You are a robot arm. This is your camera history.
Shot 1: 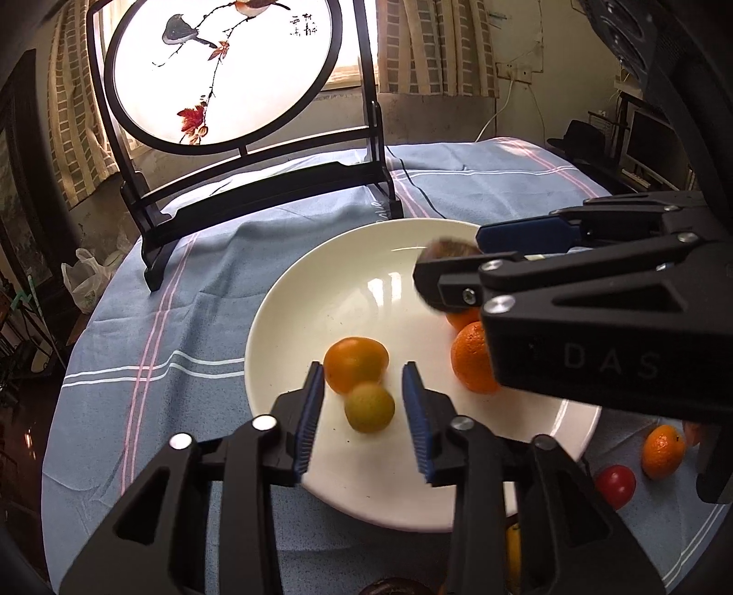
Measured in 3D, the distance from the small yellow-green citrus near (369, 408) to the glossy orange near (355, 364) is 29 millimeters.
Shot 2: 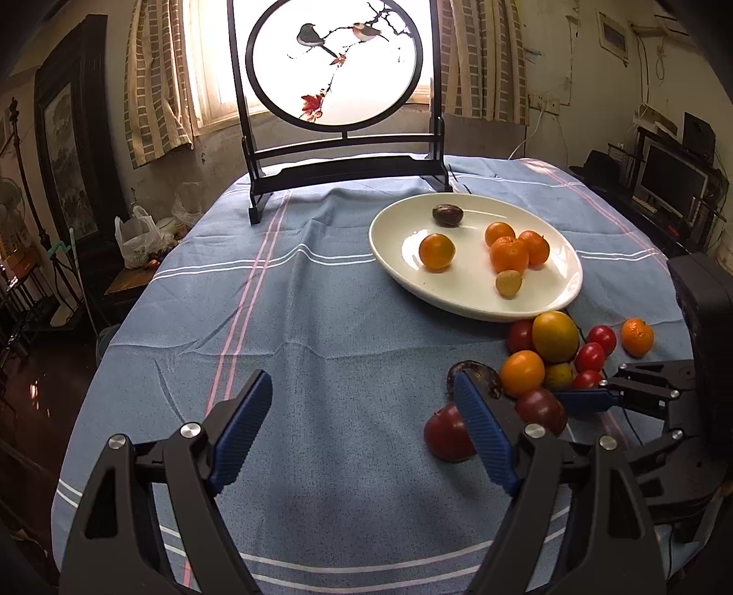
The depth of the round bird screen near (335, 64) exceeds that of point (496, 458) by 270 millimeters.
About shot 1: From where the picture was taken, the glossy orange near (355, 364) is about 162 millimeters away.
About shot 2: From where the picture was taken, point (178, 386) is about 204 millimeters away.
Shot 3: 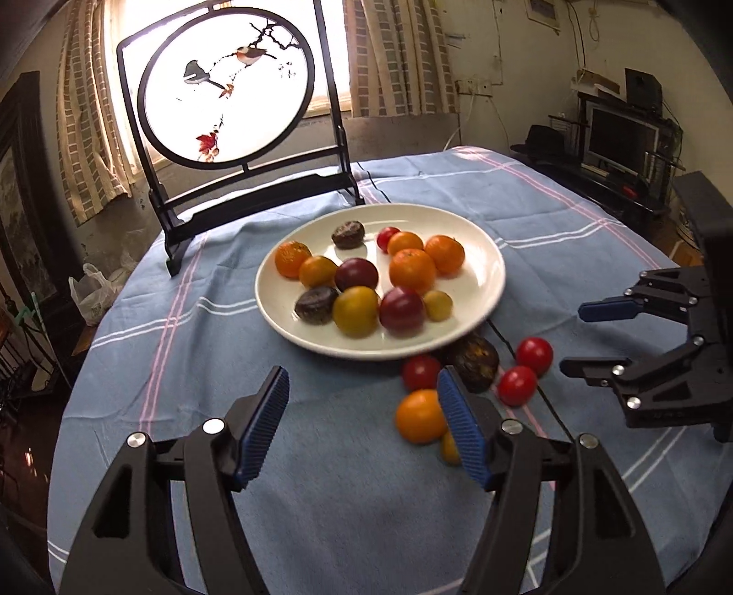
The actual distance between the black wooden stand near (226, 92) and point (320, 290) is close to 372 millimeters.
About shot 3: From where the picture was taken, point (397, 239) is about 291 millimeters away.
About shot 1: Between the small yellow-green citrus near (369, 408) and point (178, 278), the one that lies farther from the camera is point (178, 278).
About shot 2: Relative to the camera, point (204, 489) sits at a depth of 50 millimeters.
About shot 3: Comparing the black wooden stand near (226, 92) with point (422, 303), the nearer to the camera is point (422, 303).
